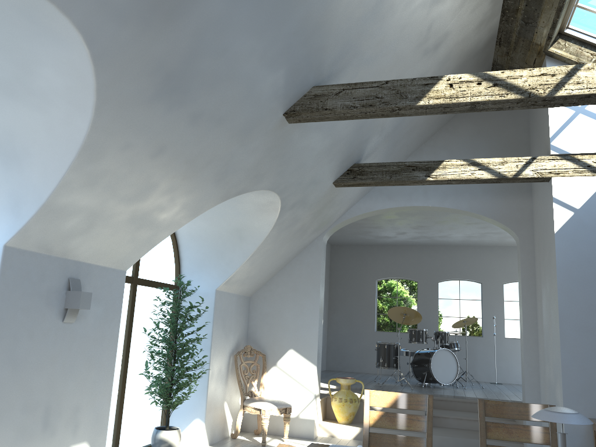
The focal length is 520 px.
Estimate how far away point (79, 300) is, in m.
3.763
